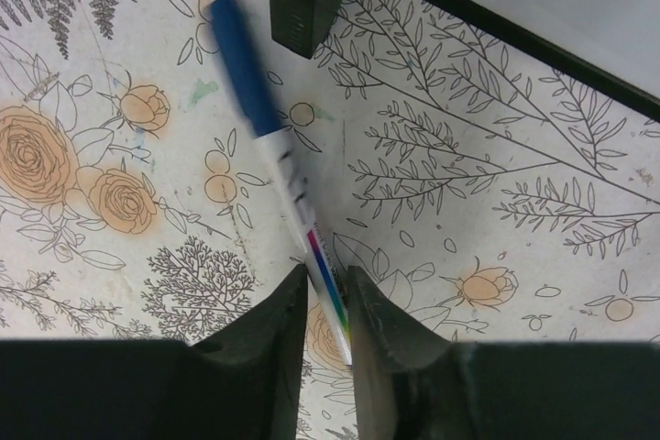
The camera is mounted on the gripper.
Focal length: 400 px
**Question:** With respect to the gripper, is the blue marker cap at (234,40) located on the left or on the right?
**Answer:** left

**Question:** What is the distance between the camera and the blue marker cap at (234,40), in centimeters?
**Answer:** 12.4 centimeters

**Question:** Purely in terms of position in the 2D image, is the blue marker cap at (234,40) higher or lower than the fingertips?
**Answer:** higher

